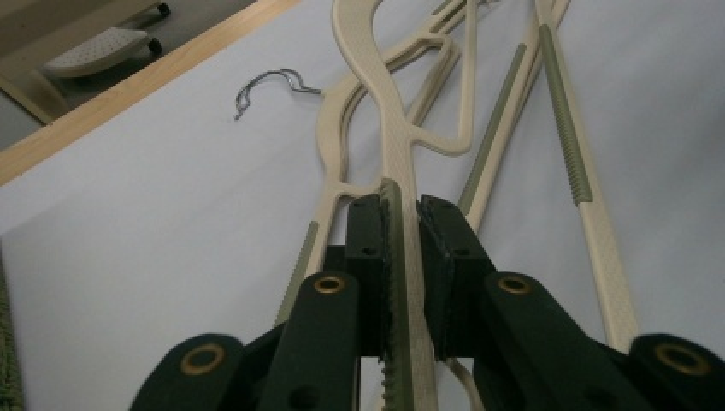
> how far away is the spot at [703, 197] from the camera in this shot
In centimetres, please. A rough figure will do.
Somewhere near 18 cm.
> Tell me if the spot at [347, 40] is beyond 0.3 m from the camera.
no
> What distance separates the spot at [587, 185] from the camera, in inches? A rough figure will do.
It's 8 in away.
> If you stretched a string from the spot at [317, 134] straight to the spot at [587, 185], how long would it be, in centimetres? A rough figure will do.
~16 cm
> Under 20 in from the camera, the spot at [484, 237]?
yes
